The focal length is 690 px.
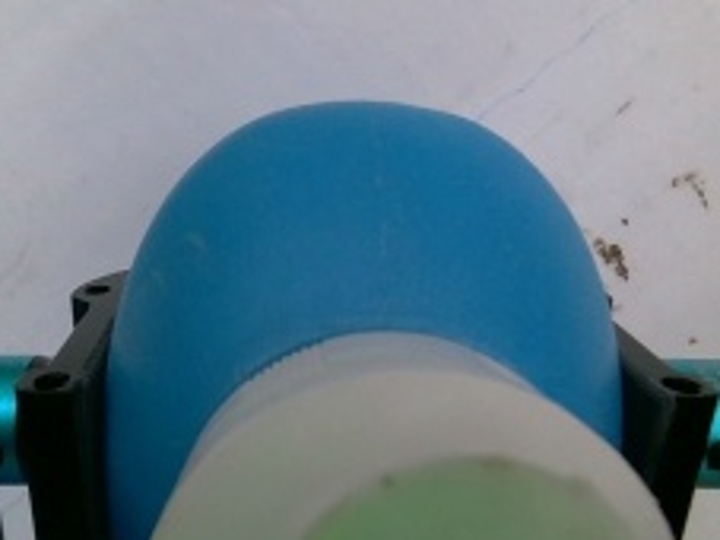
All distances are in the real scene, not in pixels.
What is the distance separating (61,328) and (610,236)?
18.3cm

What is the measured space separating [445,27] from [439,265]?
0.530 ft

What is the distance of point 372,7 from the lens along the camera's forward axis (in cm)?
22.0

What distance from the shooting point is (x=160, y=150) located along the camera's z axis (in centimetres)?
21.7

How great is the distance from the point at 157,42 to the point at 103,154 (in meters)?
0.039

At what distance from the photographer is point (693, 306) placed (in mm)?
241

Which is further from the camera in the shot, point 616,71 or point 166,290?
point 616,71

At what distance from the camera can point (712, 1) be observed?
0.757 feet

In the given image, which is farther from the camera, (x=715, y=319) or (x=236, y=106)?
(x=715, y=319)

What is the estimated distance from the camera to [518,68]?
22.6 centimetres

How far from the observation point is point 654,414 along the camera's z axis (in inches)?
3.42

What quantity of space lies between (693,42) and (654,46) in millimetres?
12

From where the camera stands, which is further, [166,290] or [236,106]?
[236,106]

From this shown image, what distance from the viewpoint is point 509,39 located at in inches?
8.87

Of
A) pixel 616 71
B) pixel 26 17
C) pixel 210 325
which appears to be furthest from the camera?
pixel 616 71

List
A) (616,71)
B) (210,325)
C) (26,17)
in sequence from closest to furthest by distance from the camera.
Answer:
1. (210,325)
2. (26,17)
3. (616,71)

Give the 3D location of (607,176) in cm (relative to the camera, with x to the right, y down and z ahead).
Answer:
(7.8, -3.0, 23.3)

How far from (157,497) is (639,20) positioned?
214mm

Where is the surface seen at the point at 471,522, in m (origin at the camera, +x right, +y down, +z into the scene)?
(0.008, 0.018, 0.049)

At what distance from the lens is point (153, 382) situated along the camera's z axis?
78 mm

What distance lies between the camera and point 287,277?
0.252 feet

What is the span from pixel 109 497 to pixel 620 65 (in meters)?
0.207

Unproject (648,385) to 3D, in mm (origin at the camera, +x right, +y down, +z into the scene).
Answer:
(35, 14, 89)
